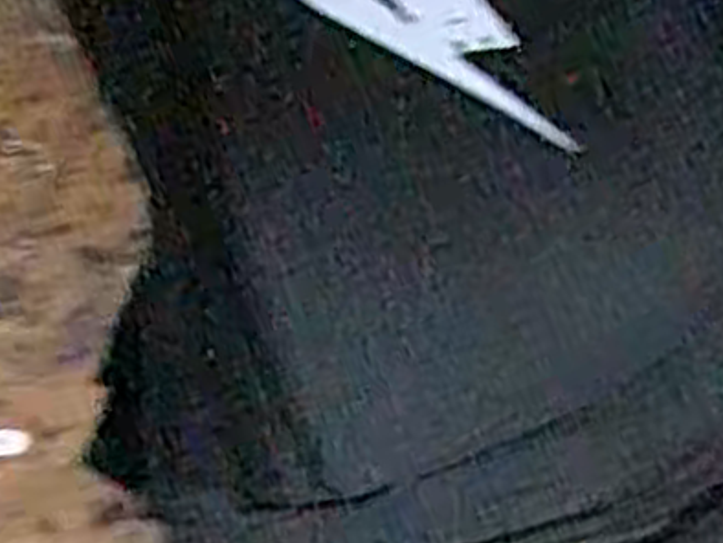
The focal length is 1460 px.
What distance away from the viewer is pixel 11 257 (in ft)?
1.729

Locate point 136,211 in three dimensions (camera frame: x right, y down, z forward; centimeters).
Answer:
(-8.2, -2.2, 53.2)

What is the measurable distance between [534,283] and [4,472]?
18.5 centimetres

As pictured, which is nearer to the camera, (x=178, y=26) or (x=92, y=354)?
(x=92, y=354)

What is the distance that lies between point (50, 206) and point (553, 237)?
0.608ft

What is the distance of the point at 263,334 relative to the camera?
0.497 metres

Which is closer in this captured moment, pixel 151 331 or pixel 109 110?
pixel 151 331

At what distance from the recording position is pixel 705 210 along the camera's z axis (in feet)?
1.625

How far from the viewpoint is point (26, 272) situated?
0.522m

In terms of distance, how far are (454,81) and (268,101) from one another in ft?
0.233

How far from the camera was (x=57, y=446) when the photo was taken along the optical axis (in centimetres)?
47.9

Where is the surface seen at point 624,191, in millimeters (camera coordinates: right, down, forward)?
(90, -27, 498)

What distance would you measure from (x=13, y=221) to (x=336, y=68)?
13.2cm

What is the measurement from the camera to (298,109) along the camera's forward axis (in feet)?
1.783

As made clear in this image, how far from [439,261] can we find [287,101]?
92 mm

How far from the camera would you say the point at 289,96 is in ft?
1.787

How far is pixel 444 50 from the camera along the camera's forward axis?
534 mm

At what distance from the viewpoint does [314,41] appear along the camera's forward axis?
0.556m

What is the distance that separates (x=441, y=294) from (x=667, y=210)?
0.268 ft

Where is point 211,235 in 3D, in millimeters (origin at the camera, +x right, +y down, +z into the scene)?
(-53, -13, 521)
